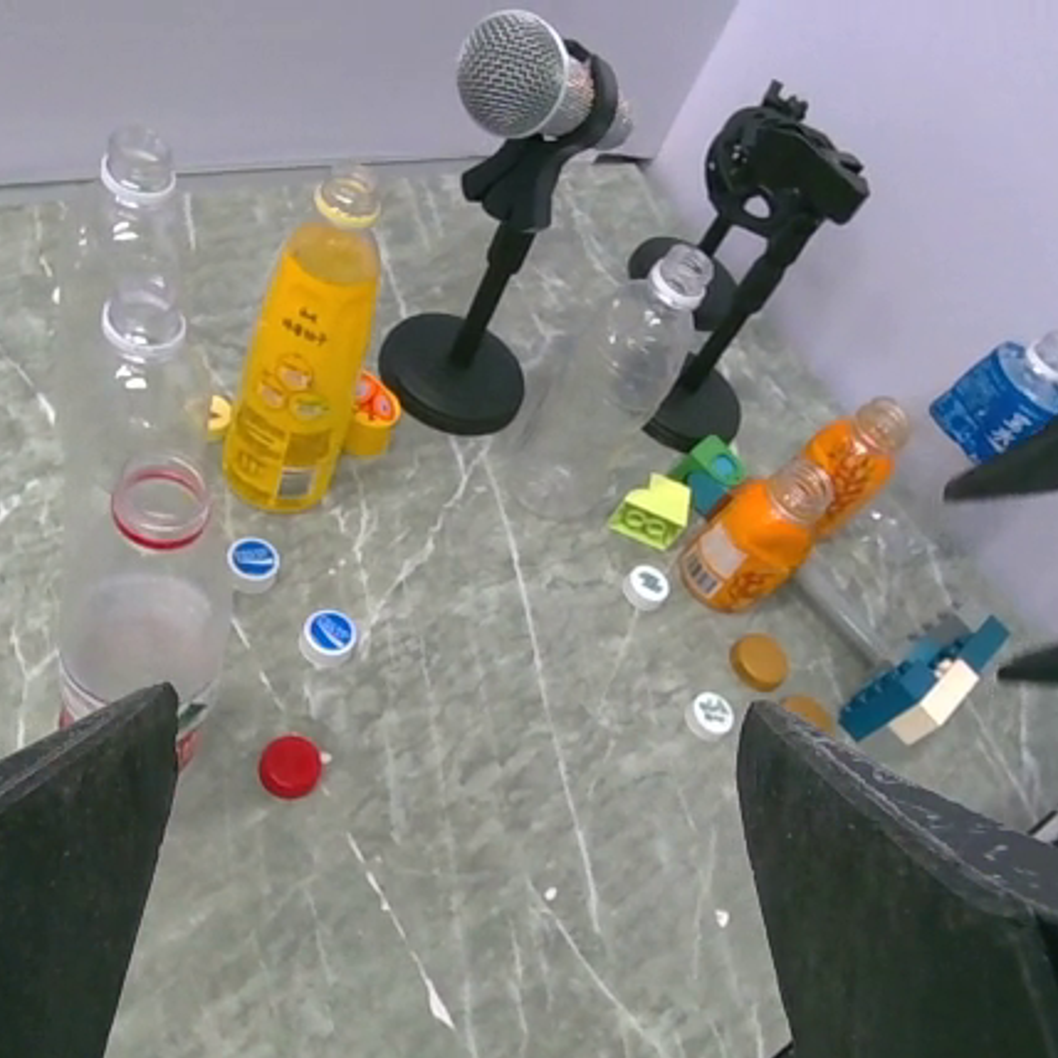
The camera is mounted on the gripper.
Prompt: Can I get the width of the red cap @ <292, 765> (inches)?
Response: 1.2 in

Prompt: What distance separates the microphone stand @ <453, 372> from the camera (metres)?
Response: 0.694 m

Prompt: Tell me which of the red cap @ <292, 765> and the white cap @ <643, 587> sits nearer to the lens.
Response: The red cap

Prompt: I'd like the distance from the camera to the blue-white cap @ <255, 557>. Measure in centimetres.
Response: 55.5 cm

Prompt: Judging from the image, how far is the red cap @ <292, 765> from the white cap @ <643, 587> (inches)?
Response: 10.9 in

